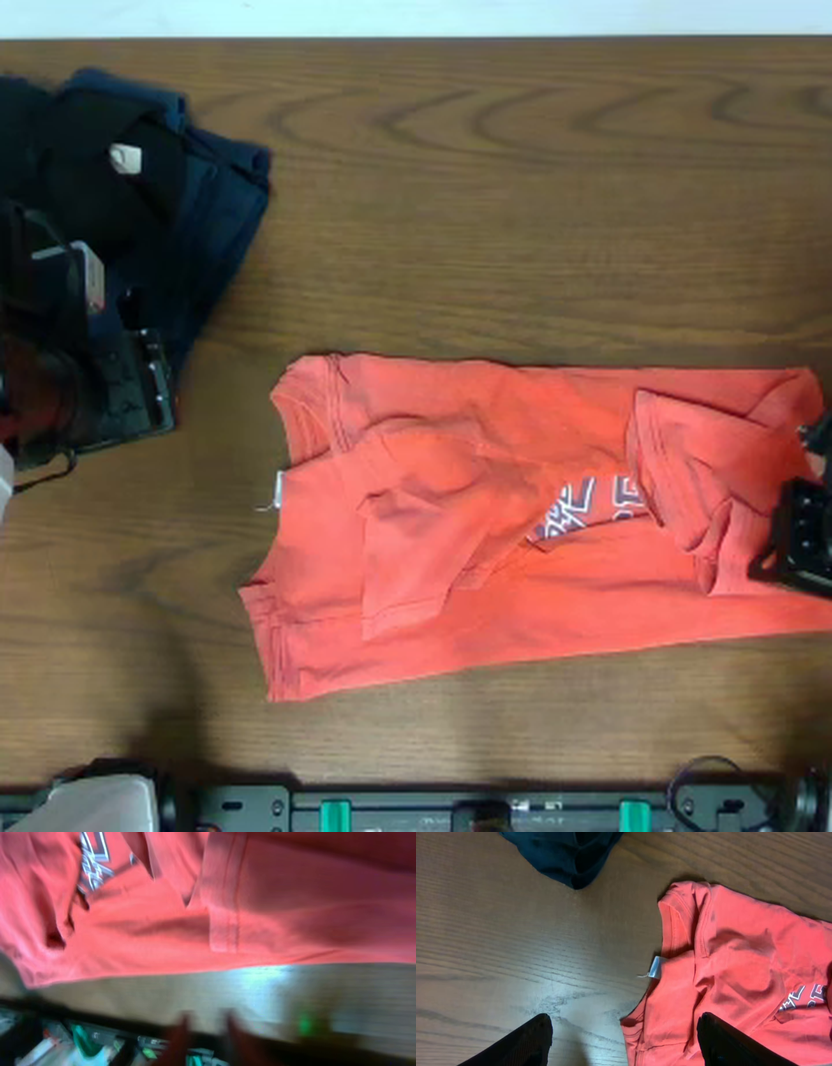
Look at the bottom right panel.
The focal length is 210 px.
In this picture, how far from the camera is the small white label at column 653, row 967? 30 cm.
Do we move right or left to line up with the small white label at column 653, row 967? Right.
